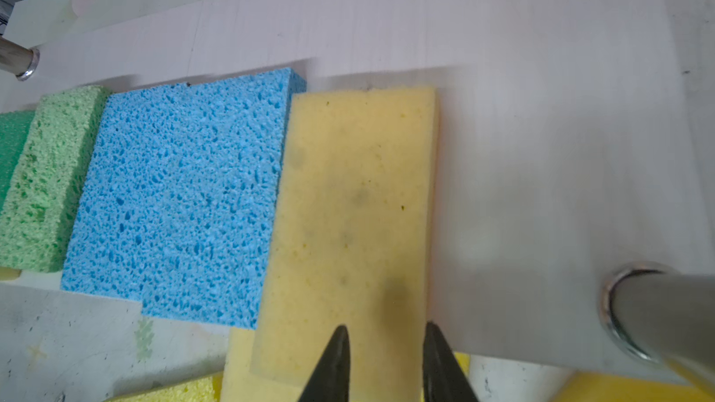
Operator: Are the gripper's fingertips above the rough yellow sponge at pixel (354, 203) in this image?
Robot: no
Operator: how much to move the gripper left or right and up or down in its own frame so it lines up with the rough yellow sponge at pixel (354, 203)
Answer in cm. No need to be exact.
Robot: 1 left and 2 up
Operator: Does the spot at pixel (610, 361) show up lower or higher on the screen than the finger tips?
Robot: lower
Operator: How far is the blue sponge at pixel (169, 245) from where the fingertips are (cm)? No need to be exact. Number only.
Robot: 13
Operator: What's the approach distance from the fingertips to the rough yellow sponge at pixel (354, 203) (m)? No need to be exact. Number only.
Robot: 0.04
